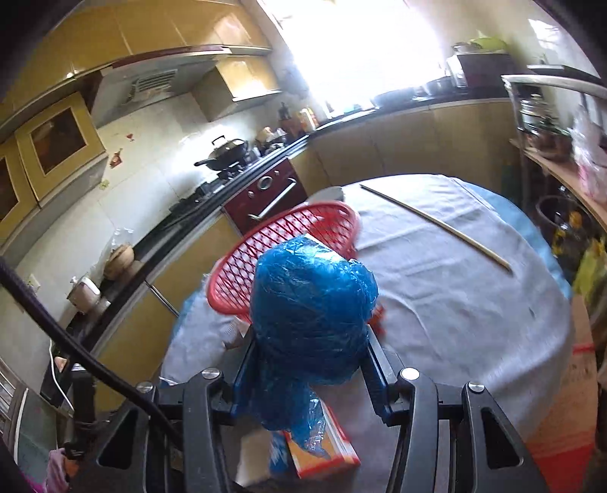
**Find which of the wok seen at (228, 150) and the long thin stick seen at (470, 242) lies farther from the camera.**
The wok

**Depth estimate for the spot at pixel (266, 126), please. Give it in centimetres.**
191.4 cm

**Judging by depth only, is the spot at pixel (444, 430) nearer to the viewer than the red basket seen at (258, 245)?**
Yep

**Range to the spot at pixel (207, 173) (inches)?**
56.0 in

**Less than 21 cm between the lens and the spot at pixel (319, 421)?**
Yep

